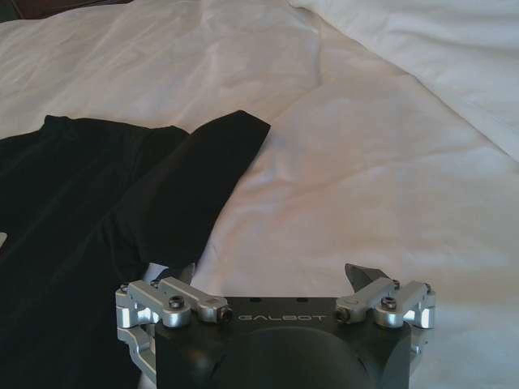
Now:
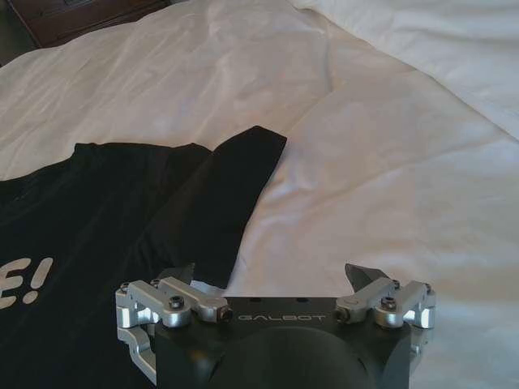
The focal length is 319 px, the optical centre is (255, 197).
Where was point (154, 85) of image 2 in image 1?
[138, 66]
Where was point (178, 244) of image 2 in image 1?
[144, 225]
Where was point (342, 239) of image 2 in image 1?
[319, 232]
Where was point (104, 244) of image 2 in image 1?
[65, 221]
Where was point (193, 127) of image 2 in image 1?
[175, 110]
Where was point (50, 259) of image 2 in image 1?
[4, 234]
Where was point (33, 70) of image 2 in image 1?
[11, 40]
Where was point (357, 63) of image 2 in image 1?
[347, 63]
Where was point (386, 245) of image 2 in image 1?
[364, 241]
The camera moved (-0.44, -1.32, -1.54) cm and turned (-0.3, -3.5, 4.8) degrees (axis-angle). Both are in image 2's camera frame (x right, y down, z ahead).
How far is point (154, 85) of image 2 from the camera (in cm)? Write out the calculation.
Match in image 1: (138, 66)
Lens distortion: small
Corrected for the turn = (138, 66) rotated by (0.3, 3.5, -4.8) degrees = (149, 76)
Parallax in y = 76 - 85 = -9 px, too small to triangulate
Estimated depth ≈ 62.5 cm
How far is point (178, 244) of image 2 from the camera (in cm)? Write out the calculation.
Match in image 1: (144, 225)
Lens distortion: small
Corrected for the turn = (144, 225) rotated by (0.3, 3.5, -4.8) degrees = (168, 231)
Parallax in y = 231 - 244 = -13 px
Pixels from centre = 231 - 197 = 34 px
Depth = (focal length × move down - pixels from centre × move ahead) / parallax = (319 × (-1.32) - 34 × (-1.54)) / (-13) = (-421.08 - (-52.36)) / (-13) = -368.72 / (-13) = 28.4 cm
